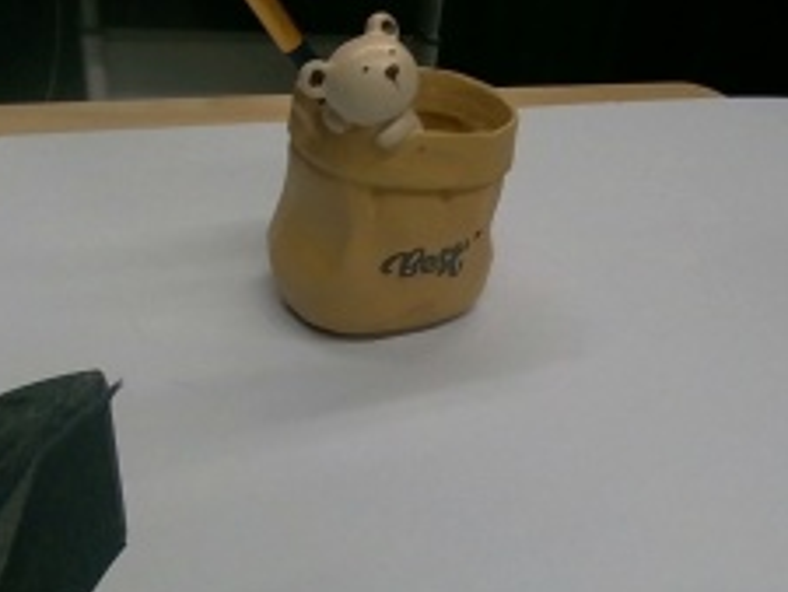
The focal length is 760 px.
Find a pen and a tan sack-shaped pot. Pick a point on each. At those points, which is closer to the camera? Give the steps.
Pen: pixel (271, 1), depth: about 21.6 cm
Tan sack-shaped pot: pixel (376, 232), depth: about 24.8 cm
Comparison: 21.6 < 24.8
Closer: pen
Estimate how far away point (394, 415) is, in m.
0.245
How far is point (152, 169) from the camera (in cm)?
36.2
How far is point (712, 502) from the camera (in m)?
0.234
